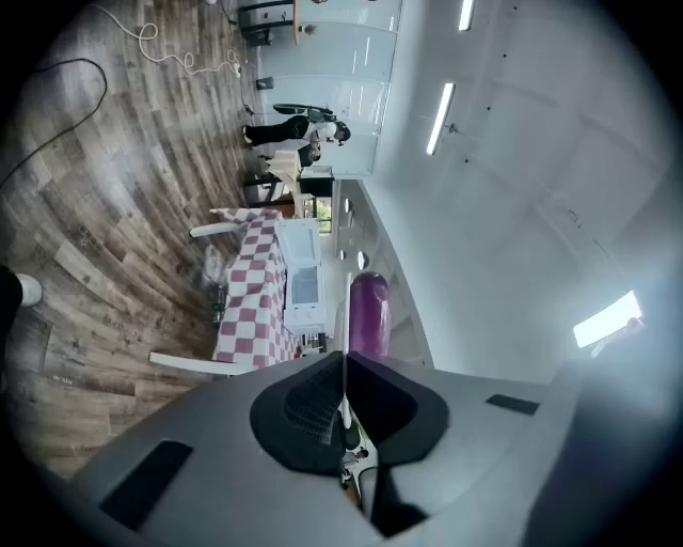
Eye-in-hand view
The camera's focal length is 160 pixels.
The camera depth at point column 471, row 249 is 2.52m.
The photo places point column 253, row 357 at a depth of 0.57m.
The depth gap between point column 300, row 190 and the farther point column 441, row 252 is 0.62m.
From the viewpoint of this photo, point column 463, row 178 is 2.37m away.
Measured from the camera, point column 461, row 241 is 2.71m away.
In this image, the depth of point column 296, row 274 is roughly 1.10m.
